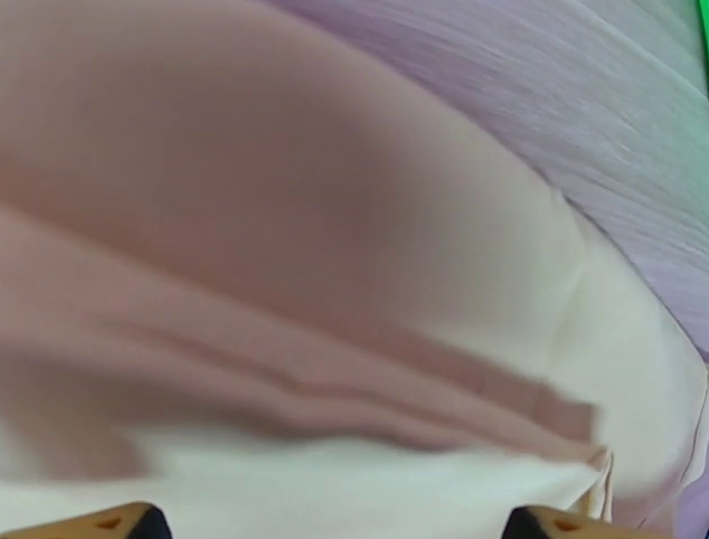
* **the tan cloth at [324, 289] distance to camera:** 11.9cm
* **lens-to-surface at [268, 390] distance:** 11.6cm
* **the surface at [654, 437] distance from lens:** 19.7cm
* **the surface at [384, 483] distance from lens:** 13.3cm
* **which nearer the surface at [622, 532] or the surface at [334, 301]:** The surface at [622, 532]
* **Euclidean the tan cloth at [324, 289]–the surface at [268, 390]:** 3.0cm
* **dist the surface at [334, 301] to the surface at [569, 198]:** 9.1cm
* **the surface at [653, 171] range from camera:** 17.0cm
